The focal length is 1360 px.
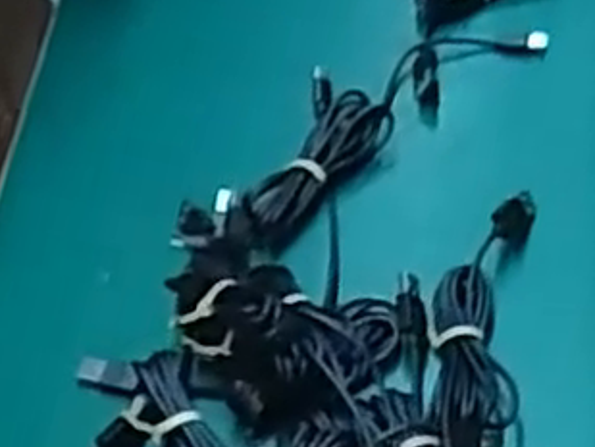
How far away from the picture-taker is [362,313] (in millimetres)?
615

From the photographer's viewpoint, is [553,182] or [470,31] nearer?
[553,182]

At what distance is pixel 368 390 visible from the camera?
57.9 centimetres

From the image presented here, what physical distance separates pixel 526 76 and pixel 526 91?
0.011m

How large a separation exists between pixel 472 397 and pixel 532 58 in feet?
0.744

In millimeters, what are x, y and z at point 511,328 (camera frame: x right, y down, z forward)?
(103, 50, 649)

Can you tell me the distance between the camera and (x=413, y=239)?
658 mm

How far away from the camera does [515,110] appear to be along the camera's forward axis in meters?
0.711

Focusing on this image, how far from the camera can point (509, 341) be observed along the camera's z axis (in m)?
0.646

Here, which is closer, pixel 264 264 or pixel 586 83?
pixel 264 264

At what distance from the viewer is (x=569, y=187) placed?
657 millimetres

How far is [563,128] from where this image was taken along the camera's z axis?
68.9 cm

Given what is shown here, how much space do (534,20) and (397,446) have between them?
299mm

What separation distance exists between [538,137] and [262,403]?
21.3 cm

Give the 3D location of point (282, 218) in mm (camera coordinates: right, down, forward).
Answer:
(-7, -2, 665)

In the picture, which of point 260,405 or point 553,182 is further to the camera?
point 553,182

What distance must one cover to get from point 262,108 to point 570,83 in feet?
1.454

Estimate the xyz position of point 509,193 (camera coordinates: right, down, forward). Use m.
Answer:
(0.105, -0.015, 0.671)

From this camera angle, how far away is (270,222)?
67.0cm

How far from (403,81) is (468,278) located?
0.146 m

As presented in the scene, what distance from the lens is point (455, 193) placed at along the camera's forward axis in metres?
0.676

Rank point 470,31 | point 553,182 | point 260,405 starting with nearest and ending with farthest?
point 260,405, point 553,182, point 470,31

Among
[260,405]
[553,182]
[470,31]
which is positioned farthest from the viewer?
[470,31]
